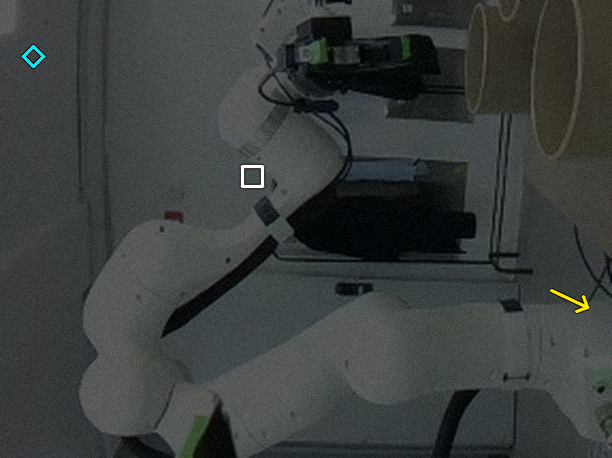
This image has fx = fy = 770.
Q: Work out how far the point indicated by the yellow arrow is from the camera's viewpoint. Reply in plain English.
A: Depth: 0.91m.
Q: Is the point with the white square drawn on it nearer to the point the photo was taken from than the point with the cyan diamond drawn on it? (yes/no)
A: No.
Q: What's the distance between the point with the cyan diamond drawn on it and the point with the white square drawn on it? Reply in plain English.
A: 1.46m
